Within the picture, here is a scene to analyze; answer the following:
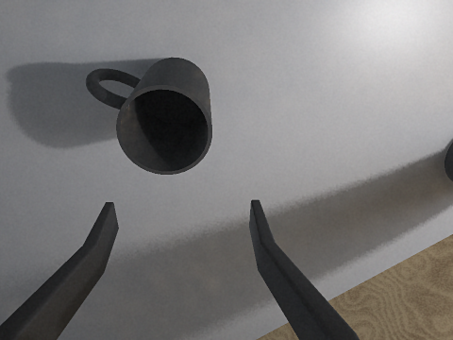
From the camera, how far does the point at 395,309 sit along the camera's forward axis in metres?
0.417

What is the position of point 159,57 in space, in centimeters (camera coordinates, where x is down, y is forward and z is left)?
(-10.7, 30.4, 6.5)

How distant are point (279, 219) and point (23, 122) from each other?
31.2 centimetres

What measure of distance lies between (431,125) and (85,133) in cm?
36.8

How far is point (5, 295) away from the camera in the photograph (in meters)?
0.444

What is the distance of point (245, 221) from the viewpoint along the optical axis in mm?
404

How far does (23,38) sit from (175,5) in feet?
0.480

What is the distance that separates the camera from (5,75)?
300 mm

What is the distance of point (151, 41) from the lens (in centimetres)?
29.6

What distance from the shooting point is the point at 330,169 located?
1.234 ft

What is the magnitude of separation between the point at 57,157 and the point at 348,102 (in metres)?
0.319

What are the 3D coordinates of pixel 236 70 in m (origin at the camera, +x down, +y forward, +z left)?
(-0.097, 0.315, -0.009)

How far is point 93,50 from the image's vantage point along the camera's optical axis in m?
0.295

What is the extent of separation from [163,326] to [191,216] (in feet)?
0.710

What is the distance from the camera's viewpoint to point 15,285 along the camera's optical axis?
17.13 inches

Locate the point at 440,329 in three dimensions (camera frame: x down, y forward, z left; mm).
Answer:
(176, 372, -233)

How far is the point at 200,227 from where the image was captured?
15.96 inches

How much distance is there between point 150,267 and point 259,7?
340 mm
